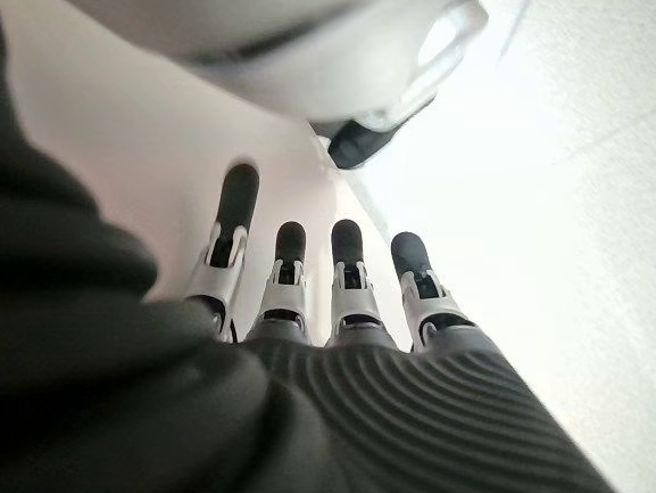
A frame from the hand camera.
[request] How far from the camera would you say the spot at <547, 353> is in centimetres?
[reply] about 58.6 cm
[request] distance from camera to the spot at <462, 297> in centimetres?
[reply] about 58.3 cm
[request] Which of the spot at <539, 362> and the spot at <615, 159> is the camera farther from?
[reply] the spot at <539, 362>
[request] Is the spot at <410, 129> more distant from the camera than 70 cm?
[reply] no
[request] Compute the depth of the spot at <413, 223> in camera coordinates. Use centimetres.
[reply] about 56.7 cm
[request] If I drew a straight line from the spot at <547, 353> to the spot at <462, 297>, how long would it be in centimetres?
[reply] about 15.7 cm
[request] Give me the range from the camera to the spot at <608, 105>. Use centimetres.
[reply] about 49.7 cm
